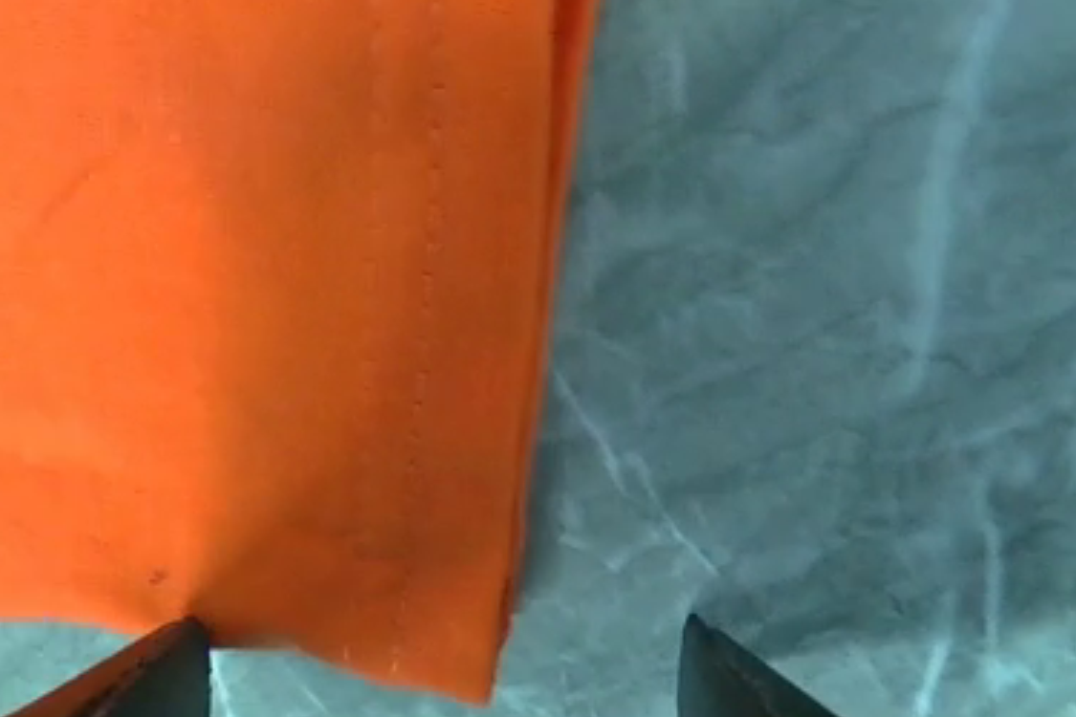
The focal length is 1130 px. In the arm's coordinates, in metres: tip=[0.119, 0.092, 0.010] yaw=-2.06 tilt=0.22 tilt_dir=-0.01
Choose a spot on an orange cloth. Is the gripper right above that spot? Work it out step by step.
Orange cloth: pixel (50, 210)
Where the gripper would land: (439, 650)
Gap right in the picture ≈ -0.039 m
Gap up in the picture ≈ 0.059 m
Picture right, in the arm's axes = (cos(yaw), sin(yaw)) = (cos(-2.06), sin(-2.06)) = (-0.470, -0.883)
Picture up, in the arm's axes = (-sin(yaw), cos(yaw)) = (0.883, -0.470)
Move = gap right × picture right + gap up × picture up = -0.039 × (-0.470, -0.883) + 0.059 × (0.883, -0.470) = (0.070, 0.007) m
New position = tip + move = (0.119, 0.092) + (0.070, 0.007) = (0.189, 0.099) m
Length of the move = √(0.070² + 0.007²) = 0.070 m
Lined up (within 0.02 m)? 0.070 ≥ 0.02, so no
